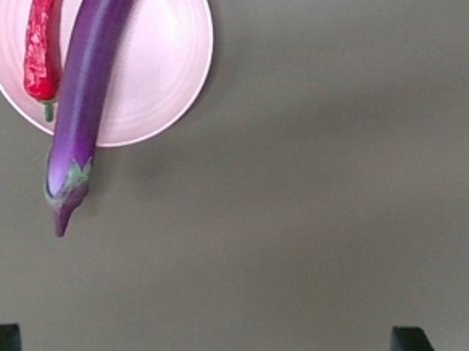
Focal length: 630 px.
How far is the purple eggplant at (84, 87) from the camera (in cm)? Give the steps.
Real size: about 3.8 cm
Opposite edges: (60, 82), (106, 93)
Size in the image = sqrt((106 - 60)^2 + (93 - 82)^2) = 47 px
Depth = focal length * real size / size in the image = 630 * 3.8 / 47 = 50.9 cm
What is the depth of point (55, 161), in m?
0.528
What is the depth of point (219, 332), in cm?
64.0
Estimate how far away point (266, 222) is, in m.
0.602
